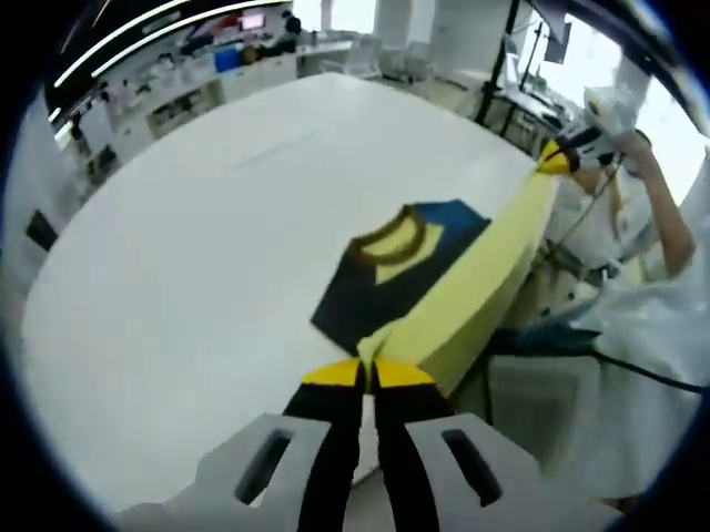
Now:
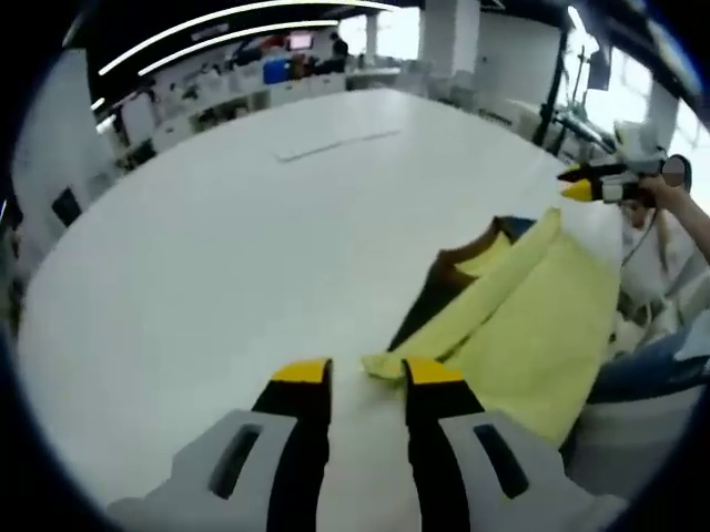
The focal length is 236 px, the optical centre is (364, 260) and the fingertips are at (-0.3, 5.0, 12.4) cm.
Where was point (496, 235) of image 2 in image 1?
[402, 220]
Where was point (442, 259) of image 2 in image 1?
[353, 246]
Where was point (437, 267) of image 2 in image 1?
[349, 253]
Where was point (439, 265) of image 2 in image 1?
[351, 250]
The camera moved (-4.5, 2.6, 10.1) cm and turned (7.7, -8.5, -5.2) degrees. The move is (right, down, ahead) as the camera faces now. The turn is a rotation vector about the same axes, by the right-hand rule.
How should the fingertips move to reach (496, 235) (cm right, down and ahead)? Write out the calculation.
Match in image 1: (402, 220)
Lens distortion: too large to triangulate
Depth ≈ 26.7 cm
Right of the camera ≈ 16.9 cm
Down from the camera ≈ -3.2 cm
From the fingertips = (right, down, depth) - fingertips = (16.9, -3.2, 26.7) - (-0.3, 5.0, 12.4) = (17.2, -8.2, 14.3) cm
If I closed now, would that point be between the fingertips? no
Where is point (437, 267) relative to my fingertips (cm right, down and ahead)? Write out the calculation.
Match in image 1: (349, 253)
Lens distortion: small
With the camera's turn undone = (349, 253) rotated by (-7.7, 8.5, 5.2) degrees = (383, 285)
Parallax in x = 383 - 437 = -54 px
Pixels from centre = 383 - 364 = 19 px
Depth = (focal length * move right - pixels from centre * move ahead) / parallax = (236 * (-4.5) - 19 * 10.1) / (-54) = (-1062 - 191.9) / (-54) = -1253.9 / (-54) = 23.2 cm
Right of the camera ≈ 7.4 cm
Down from the camera ≈ 0.7 cm
From the fingertips = (right, down, depth) - fingertips = (7.4, 0.7, 23.2) - (-0.3, 5.0, 12.4) = (7.7, -4.3, 10.8) cm
If I closed now, would that point be between the fingertips? no
